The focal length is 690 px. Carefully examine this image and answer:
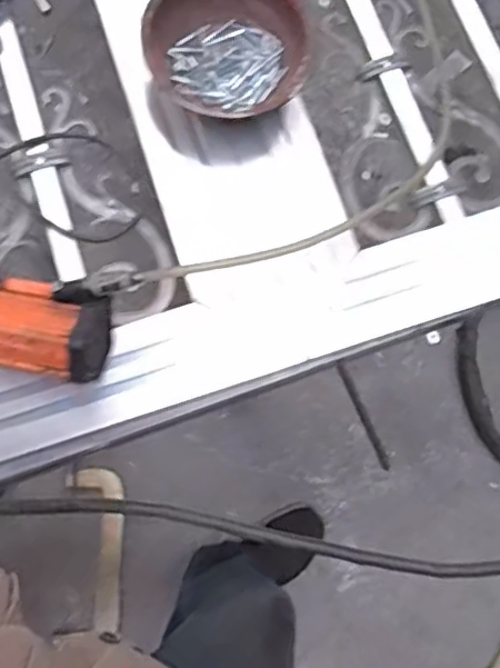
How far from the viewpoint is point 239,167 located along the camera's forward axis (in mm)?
837

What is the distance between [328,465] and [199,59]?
0.850 meters

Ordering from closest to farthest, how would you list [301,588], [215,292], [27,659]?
1. [27,659]
2. [215,292]
3. [301,588]

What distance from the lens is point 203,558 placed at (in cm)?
120.0

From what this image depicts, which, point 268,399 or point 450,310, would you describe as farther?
point 268,399

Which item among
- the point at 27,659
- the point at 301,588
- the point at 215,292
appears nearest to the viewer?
the point at 27,659

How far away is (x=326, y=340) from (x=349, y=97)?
33.7 cm

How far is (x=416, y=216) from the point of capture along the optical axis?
0.855 meters

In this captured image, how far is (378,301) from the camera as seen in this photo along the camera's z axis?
2.633 ft

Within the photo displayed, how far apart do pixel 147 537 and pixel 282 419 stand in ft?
1.197

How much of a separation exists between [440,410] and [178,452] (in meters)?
0.527

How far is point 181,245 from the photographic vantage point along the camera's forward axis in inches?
33.31

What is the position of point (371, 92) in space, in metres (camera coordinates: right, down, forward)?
(0.160, -0.316, 0.879)

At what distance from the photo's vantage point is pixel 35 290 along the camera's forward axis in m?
0.713

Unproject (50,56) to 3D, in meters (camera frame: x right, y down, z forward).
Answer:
(-0.454, -0.632, 1.485)

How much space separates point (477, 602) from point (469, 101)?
0.929m

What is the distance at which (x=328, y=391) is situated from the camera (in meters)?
1.397

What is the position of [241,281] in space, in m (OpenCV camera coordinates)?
(-0.010, -0.062, 0.805)

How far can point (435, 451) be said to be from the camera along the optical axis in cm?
139.3

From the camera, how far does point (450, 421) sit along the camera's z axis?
1406 millimetres

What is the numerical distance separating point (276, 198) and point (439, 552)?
0.815 metres

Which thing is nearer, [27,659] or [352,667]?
[27,659]

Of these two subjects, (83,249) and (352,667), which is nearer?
(83,249)
